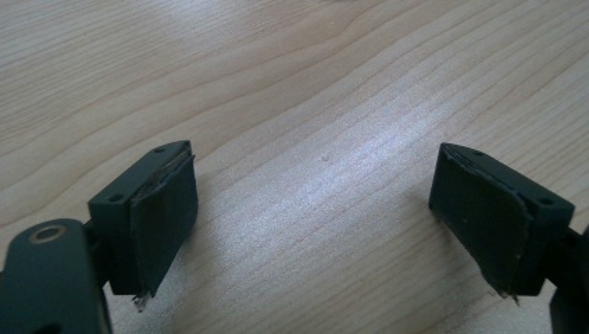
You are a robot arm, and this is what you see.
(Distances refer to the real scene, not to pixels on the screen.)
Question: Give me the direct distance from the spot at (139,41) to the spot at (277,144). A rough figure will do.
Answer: 8cm

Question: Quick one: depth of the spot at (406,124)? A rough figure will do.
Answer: 12cm

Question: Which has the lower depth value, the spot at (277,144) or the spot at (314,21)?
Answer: the spot at (277,144)

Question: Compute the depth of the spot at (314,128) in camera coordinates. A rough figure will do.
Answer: 12cm

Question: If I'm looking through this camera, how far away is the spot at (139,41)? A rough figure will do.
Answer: 13cm

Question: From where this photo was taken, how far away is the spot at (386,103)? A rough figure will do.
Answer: 12cm

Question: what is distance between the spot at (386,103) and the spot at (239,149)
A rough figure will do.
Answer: 6cm

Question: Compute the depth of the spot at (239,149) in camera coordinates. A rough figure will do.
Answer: 11cm

